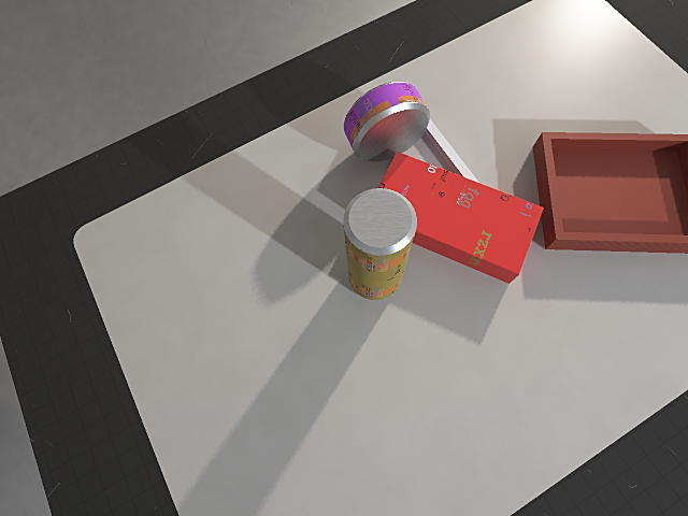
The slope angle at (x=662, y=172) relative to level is 0°.
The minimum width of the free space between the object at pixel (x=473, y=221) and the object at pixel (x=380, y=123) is 1 centimeter.
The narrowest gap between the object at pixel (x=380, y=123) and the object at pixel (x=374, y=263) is 9 centimeters.
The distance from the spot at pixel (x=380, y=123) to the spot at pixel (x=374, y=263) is 16 centimeters.
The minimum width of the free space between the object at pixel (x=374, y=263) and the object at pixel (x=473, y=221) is 2 centimeters.
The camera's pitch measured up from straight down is 20°.
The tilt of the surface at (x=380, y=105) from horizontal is 16°.
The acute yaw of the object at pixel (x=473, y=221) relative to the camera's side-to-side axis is 26°.
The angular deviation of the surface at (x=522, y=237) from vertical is 90°.
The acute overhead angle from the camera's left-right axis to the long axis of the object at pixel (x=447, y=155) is 61°.
